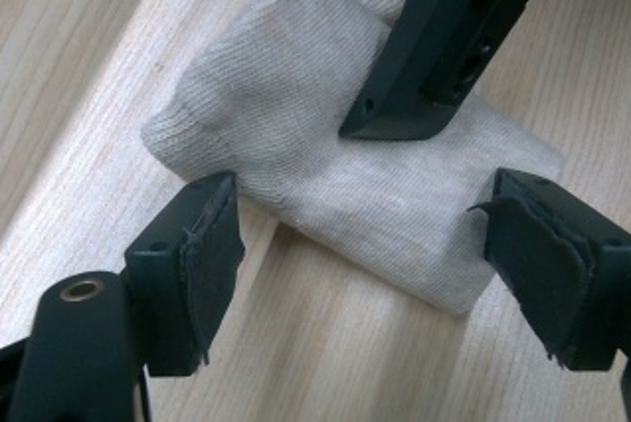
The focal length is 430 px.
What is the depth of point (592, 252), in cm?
6.0
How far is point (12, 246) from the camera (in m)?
0.116
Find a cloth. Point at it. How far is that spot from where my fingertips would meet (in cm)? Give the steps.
Where the fingertips would meet: at (353, 189), depth ≈ 10.8 cm
Cloth: at (376, 197), depth ≈ 10.2 cm
Ahead = object depth − fingertip depth = 10.2 − 10.8 = -0.6 cm
Right of the fingertips ≈ 0.5 cm
Down from the fingertips ≈ 0.2 cm
Distance = √(ahead² + right² + down²) = √((-0.6)² + 0.5² + 0.2²) = 0.8 cm
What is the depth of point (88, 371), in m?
0.048
